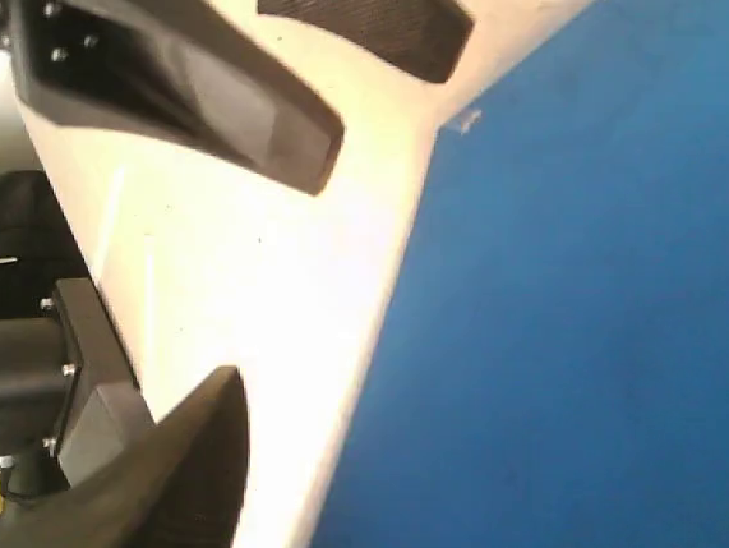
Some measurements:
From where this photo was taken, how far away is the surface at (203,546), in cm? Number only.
9.6

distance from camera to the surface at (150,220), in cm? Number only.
43.0

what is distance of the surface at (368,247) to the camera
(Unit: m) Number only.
0.258

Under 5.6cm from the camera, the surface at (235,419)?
no

